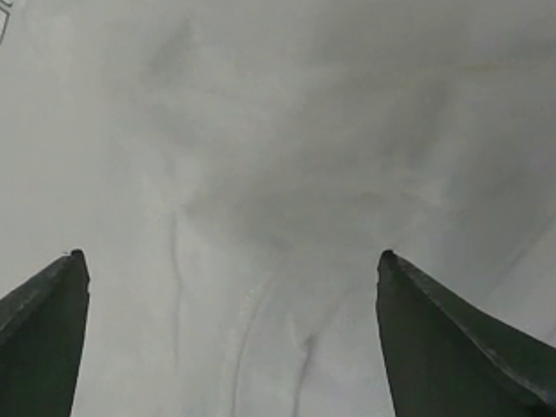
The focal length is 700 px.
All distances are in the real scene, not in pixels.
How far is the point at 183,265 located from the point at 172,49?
6.2 cm

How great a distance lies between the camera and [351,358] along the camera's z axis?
0.205 m

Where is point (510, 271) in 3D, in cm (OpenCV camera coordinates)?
(6.2, 1.7, 19.1)

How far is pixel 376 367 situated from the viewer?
0.205 m

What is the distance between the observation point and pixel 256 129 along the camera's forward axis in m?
0.185

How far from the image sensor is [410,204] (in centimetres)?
18.8

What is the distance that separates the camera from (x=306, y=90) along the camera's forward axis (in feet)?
0.589

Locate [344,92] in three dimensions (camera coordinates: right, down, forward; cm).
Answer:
(1.7, -3.0, 17.8)

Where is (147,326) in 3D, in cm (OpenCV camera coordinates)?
(-3.9, 3.5, 21.0)

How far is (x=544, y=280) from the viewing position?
0.625 ft

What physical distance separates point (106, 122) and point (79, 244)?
0.126 feet

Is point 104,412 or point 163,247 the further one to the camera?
point 104,412

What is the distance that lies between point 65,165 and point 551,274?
136mm

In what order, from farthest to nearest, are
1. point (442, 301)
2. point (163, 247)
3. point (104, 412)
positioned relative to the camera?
1. point (104, 412)
2. point (163, 247)
3. point (442, 301)

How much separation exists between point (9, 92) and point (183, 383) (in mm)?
100

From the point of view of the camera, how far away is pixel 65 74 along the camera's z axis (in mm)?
186

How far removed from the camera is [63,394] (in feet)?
0.417

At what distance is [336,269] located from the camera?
0.196m

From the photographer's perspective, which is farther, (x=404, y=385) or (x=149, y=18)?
(x=149, y=18)

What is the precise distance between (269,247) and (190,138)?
37 mm

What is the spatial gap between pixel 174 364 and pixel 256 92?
0.287ft

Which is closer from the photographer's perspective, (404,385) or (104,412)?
(404,385)

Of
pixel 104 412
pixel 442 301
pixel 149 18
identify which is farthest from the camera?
pixel 104 412
